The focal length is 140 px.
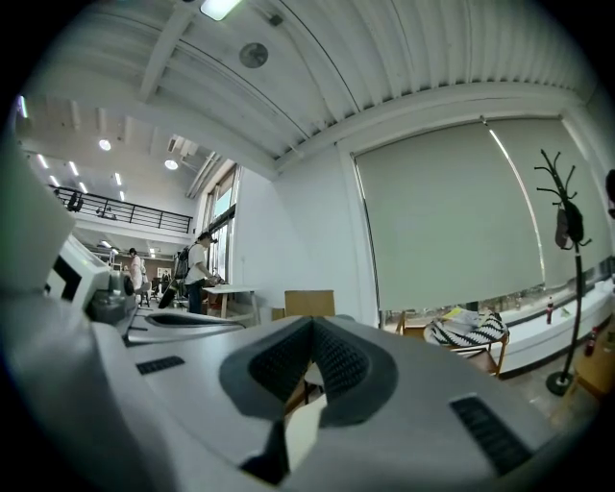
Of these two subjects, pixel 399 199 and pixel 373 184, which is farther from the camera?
pixel 373 184

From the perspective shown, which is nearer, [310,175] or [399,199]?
[399,199]

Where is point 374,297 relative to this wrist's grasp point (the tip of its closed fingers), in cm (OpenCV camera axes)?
(58.3, 41.8, 116.1)

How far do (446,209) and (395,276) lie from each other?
2.651 feet

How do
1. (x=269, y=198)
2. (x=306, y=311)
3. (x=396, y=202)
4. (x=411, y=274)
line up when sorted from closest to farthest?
(x=411, y=274) < (x=396, y=202) < (x=306, y=311) < (x=269, y=198)

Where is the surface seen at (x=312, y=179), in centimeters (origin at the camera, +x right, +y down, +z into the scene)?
(0.2, -86.1, 175.0)

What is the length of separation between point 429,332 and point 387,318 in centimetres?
63.0

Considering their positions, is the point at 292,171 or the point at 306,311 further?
the point at 292,171

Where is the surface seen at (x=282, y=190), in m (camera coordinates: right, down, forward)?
(-0.434, -0.827, 2.039)

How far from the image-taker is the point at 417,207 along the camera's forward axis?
1.214 m

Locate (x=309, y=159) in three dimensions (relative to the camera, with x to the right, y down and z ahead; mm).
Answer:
(-37, -1192, 1823)

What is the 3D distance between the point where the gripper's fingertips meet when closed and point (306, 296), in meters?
1.516

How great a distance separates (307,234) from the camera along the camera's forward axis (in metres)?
1.682

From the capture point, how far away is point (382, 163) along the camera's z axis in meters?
1.441

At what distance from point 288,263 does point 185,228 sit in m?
6.629

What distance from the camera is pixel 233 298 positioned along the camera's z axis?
2.385 m

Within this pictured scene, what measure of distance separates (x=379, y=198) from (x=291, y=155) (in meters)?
1.376

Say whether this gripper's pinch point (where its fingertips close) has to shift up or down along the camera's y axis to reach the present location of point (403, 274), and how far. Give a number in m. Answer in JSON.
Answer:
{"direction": "down", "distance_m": 0.204}

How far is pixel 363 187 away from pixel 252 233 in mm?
1840

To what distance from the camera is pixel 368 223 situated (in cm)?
148.3

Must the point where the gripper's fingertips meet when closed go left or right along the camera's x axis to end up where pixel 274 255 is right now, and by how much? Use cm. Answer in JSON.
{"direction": "left", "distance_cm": 51.6}

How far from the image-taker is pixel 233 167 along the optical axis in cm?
443.4

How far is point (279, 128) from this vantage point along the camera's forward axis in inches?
60.93

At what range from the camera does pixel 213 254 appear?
4.132m

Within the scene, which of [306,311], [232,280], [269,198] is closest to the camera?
[306,311]

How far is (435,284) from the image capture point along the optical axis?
3.459 ft

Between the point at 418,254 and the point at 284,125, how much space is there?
2118mm
